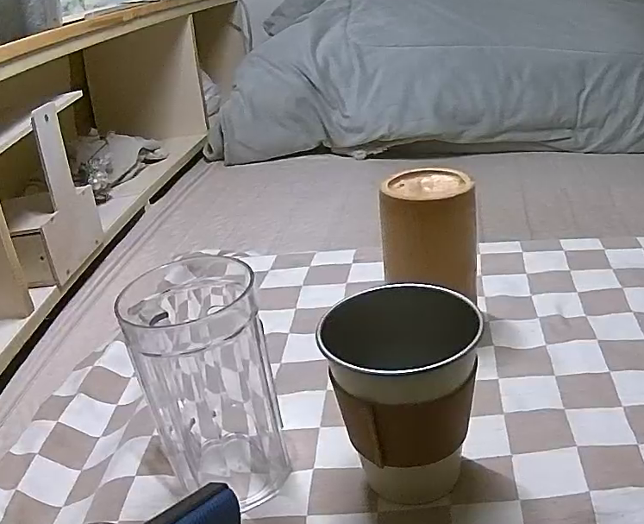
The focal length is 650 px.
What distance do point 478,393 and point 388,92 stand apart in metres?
0.797

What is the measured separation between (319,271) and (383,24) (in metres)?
0.743

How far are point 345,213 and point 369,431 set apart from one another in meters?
0.631

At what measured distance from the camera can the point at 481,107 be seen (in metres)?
1.103

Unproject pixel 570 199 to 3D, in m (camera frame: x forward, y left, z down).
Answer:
(0.904, -0.363, -0.097)

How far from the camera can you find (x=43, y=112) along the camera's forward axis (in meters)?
0.697

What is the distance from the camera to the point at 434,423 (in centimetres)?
30.7

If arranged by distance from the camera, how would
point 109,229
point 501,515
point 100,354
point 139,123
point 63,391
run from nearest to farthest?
point 501,515 < point 63,391 < point 100,354 < point 109,229 < point 139,123

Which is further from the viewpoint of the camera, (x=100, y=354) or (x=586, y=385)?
(x=100, y=354)

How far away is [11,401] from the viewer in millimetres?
575

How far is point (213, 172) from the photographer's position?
3.724ft

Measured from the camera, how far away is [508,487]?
339 mm

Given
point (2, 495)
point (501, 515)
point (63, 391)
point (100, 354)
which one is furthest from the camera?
point (100, 354)

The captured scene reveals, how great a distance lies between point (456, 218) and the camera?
0.444 meters

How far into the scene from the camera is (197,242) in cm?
86.7

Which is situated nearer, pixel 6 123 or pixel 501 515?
pixel 501 515

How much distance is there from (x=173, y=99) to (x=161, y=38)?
12.8 cm

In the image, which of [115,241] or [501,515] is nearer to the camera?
[501,515]

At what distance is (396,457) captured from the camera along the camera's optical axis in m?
0.320

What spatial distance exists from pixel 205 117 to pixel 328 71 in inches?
11.23

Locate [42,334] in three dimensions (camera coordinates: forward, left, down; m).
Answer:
(0.689, 0.324, 0.073)

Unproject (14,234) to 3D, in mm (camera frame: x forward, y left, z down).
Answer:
(706, 368, -41)

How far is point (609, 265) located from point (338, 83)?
2.317 feet
